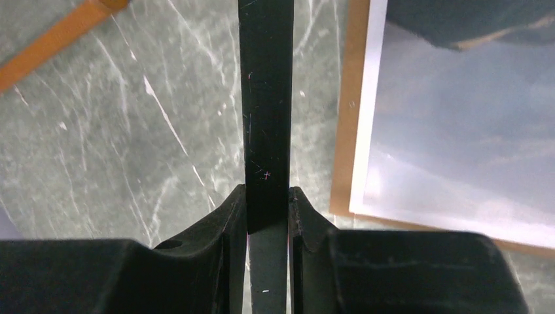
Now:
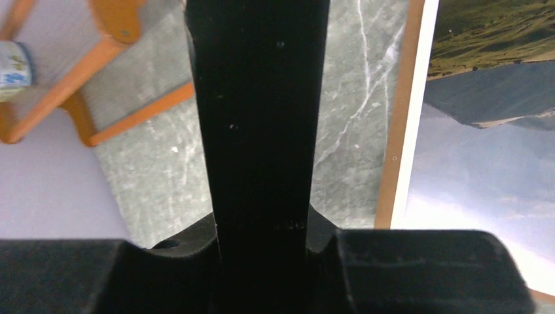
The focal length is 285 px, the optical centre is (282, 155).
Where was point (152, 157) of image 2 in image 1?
[34, 141]
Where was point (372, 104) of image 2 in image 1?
[318, 33]
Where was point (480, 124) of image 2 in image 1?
[460, 44]
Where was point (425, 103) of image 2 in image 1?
[388, 23]
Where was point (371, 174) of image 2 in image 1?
[323, 128]
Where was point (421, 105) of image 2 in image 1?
[383, 27]
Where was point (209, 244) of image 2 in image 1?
on the gripper
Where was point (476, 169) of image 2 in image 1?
[454, 107]
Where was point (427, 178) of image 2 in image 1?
[394, 124]
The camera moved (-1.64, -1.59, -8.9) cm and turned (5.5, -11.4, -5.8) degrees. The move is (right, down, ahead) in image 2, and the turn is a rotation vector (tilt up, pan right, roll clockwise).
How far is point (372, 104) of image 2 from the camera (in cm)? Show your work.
Match in image 1: (318, 33)
Lens distortion: small
With the camera's turn undone = (318, 33) rotated by (-5.5, 11.4, 5.8) degrees = (387, 66)
Disparity in y = 66 - 104 = -38 px
Pixels from centre = 66 - 155 = -89 px
Depth = (focal length * move down - pixels from centre * move ahead) / disparity = (285 * (-1.59) - (-89) * (-8.9)) / (-38) = (-453.15 - 792.1) / (-38) = -1245.25 / (-38) = 32.8 cm
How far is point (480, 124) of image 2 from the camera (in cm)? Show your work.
Match in image 1: (460, 44)
Lens distortion: small
With the camera's turn undone = (460, 44) rotated by (-5.5, 11.4, 5.8) degrees = (554, 83)
Disparity in x = 554 - 480 = 74 px
Pixels from centre = 554 - 282 = 272 px
Depth = (focal length * move right - pixels from centre * move ahead) / disparity = (285 * (-1.64) - 272 * (-8.9)) / 74 = (-467.4 - (-2420.8)) / 74 = 1953.4 / 74 = 26.4 cm
